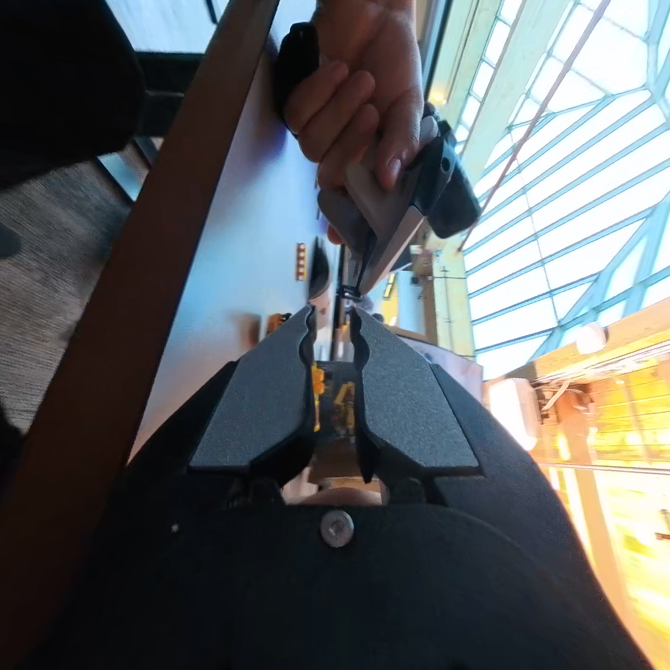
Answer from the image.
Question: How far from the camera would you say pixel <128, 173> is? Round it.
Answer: The camera is 82 centimeters from pixel <128, 173>.

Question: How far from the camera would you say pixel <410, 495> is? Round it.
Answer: The camera is 6 centimeters from pixel <410, 495>.

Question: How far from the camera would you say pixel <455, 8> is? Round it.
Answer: The camera is 488 centimeters from pixel <455, 8>.

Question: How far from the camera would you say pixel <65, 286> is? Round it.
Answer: The camera is 69 centimeters from pixel <65, 286>.

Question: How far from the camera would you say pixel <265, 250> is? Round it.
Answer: The camera is 19 centimeters from pixel <265, 250>.

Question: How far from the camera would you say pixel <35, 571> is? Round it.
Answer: The camera is 7 centimeters from pixel <35, 571>.

